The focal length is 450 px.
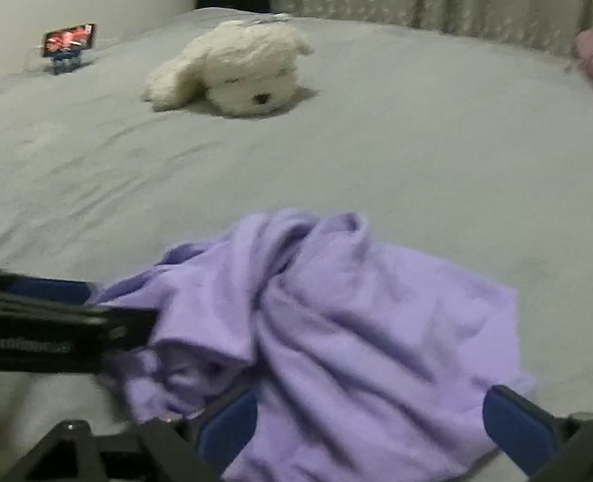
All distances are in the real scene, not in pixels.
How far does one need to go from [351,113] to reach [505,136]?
0.664 feet

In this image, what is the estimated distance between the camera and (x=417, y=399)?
6.24 inches

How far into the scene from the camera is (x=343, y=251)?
19.9 cm

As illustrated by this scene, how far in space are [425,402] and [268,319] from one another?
70mm

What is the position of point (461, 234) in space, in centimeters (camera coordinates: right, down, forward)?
(12.7, -0.7, 33.1)

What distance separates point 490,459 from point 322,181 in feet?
0.952

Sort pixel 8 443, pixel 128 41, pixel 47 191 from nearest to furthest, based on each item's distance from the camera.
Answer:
pixel 8 443, pixel 47 191, pixel 128 41

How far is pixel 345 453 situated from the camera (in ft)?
0.483

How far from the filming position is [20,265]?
321 millimetres

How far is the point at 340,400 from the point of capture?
0.160m

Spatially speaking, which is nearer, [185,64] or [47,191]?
[47,191]

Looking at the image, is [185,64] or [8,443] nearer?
[8,443]

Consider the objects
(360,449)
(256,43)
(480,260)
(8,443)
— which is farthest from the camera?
(256,43)

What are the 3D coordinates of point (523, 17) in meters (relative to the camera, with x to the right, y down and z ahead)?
(1.098, -1.195, 1.877)

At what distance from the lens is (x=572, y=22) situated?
1.753m

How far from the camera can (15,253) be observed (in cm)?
33.4

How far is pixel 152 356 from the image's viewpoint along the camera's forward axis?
0.565 feet

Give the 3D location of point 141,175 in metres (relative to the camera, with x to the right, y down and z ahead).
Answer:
(-0.160, -0.069, 0.437)

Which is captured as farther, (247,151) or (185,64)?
(185,64)

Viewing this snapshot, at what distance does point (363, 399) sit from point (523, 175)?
358 mm

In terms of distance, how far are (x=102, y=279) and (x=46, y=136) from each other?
0.408 metres

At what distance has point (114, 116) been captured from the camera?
611 millimetres

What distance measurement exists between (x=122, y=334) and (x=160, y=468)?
0.102 metres
